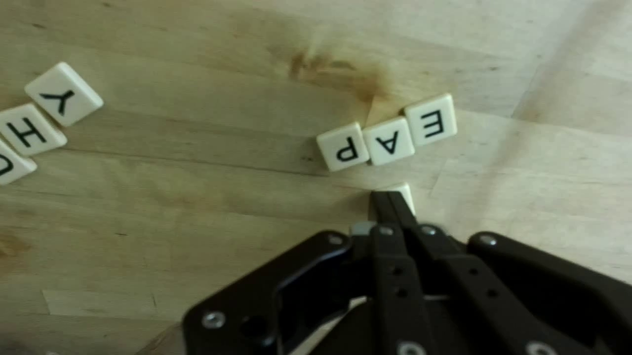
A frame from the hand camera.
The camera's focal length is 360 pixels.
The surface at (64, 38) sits 0.12 metres from the camera.
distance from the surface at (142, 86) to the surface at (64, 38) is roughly 0.03 metres
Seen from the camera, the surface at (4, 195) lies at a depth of 0.16 metres.
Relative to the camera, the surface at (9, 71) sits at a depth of 0.13 metres.
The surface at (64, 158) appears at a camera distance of 0.15 metres.
